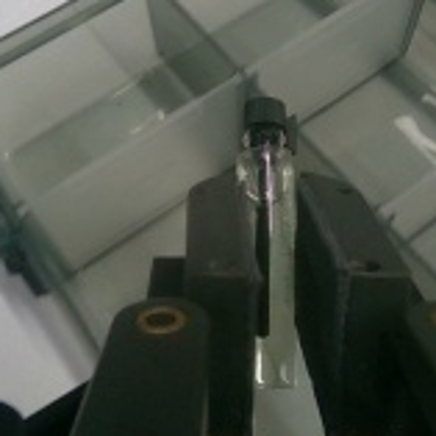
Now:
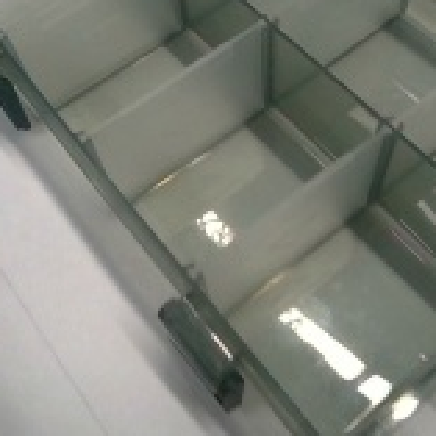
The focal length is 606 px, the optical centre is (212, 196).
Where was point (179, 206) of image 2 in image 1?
hidden
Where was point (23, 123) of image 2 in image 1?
[37, 290]
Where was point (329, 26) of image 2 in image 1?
out of view
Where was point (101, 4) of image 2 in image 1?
[150, 155]
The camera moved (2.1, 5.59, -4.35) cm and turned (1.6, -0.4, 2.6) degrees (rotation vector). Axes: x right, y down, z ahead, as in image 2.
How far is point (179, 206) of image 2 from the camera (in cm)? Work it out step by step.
Match in image 1: hidden, so can't triangulate
Depth by eye ≈ 19.1 cm
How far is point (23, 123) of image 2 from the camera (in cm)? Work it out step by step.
Match in image 1: (37, 290)
Lens distortion: small
Corrected for the turn = (37, 290) rotated by (-1.6, 0.4, -2.6) degrees = (46, 315)
Disparity in y = 315 - 123 = 192 px
Pixels from centre = 315 - 196 = 119 px
Depth = (focal length × move down - pixels from centre × move ahead) / disparity = (606 × 5.59 - 119 × (-4.35)) / 192 = (3387.54 - (-517.65)) / 192 = 3905.19 / 192 = 20.3 cm
